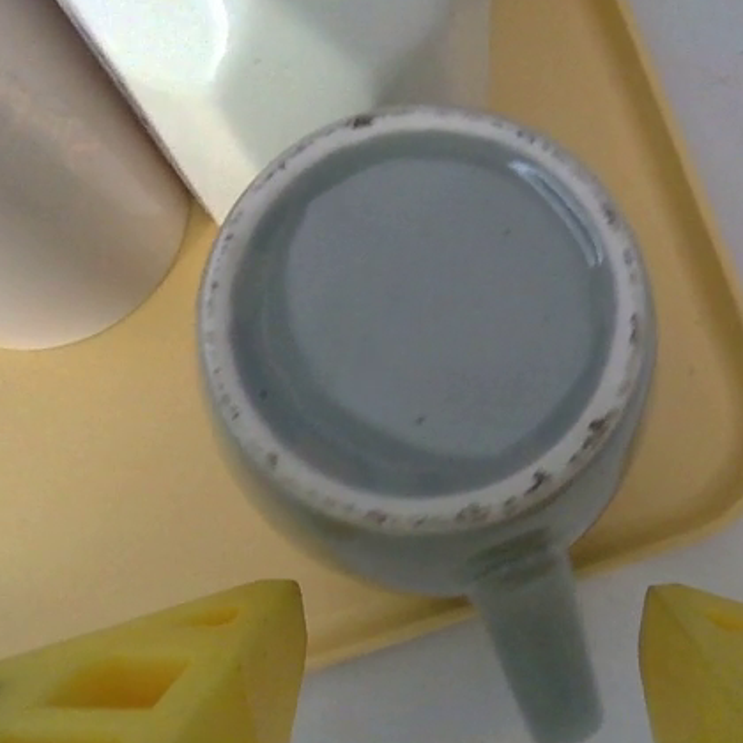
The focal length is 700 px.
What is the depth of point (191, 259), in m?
0.186
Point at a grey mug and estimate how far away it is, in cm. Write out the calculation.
Location: (423, 349)
Opposite edges: (206, 387), (631, 449)
Size in pixels = √((631 - 206)² + (449 - 387)²) = 429 px
Physical size ≈ 5.0 cm
Depth = focal length × physical size / size in pixels = 700 × 5.0 / 429 = 8.2 cm
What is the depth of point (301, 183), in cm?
8.3
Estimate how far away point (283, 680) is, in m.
0.085
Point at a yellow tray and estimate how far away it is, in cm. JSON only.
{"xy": [61, 490], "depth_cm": 17.4}
